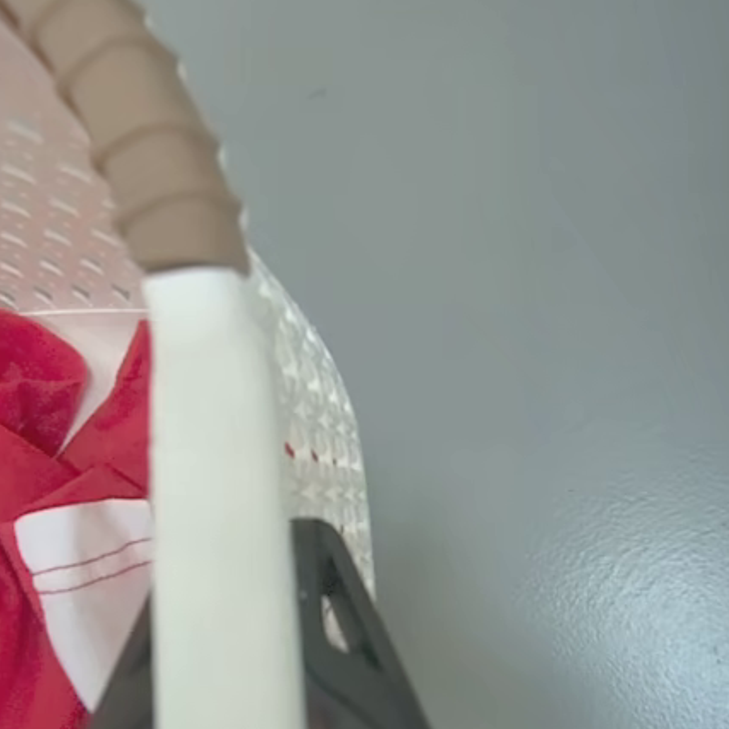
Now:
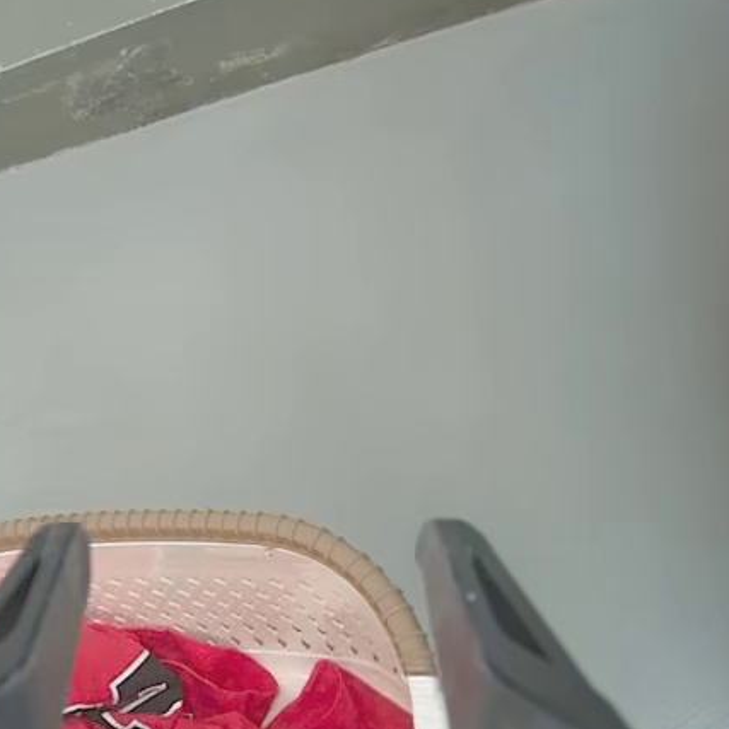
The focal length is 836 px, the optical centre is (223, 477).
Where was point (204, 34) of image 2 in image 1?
out of view
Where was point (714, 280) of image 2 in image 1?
out of view
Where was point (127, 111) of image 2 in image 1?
out of view
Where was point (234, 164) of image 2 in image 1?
out of view
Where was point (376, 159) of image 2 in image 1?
out of view
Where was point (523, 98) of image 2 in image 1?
out of view
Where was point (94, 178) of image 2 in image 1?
out of view
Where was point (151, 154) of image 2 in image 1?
out of view
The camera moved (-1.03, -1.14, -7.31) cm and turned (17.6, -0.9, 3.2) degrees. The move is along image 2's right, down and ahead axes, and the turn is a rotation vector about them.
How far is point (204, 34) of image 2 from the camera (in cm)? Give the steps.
Same point in image 1: out of view, so can't triangulate
Estimated depth ≈ 51.9 cm
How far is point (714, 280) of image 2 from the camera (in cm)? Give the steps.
Same point in image 1: out of view, so can't triangulate
Estimated depth ≈ 39.2 cm
